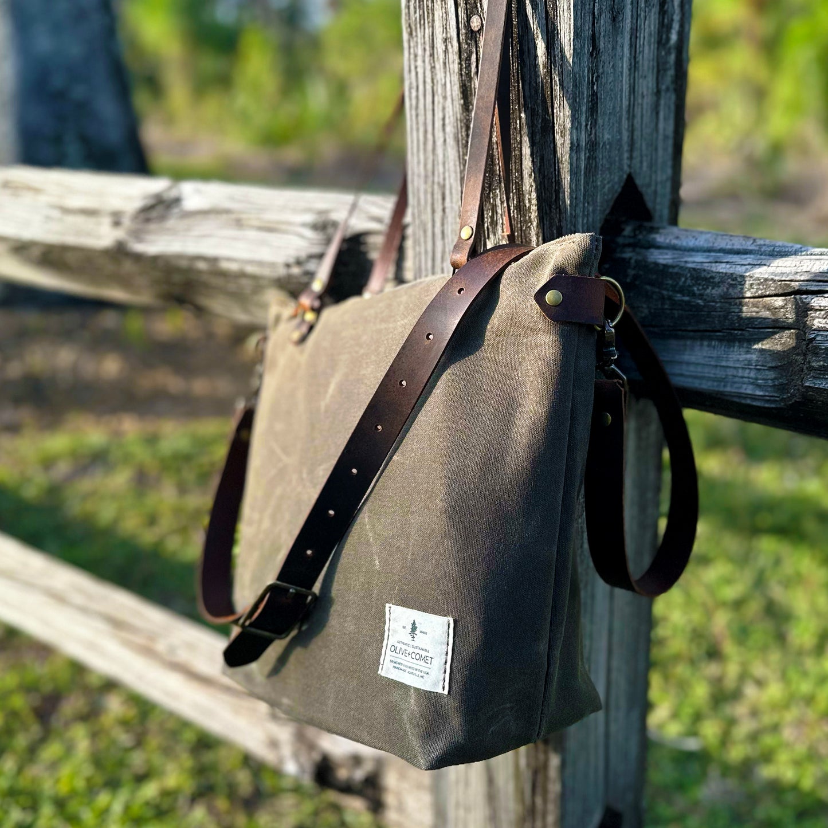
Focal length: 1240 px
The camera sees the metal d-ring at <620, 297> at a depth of 0.749 m.
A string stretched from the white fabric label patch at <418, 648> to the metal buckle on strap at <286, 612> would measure 0.109 m.
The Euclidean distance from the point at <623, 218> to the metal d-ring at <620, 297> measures 0.124 m.
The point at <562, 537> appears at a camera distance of 0.735 m.
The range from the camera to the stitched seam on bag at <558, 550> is 0.735 m.
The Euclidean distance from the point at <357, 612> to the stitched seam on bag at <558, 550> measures 0.134 m.
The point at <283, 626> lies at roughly 0.807 m from the camera.
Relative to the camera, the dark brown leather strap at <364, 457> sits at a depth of 0.771 m.
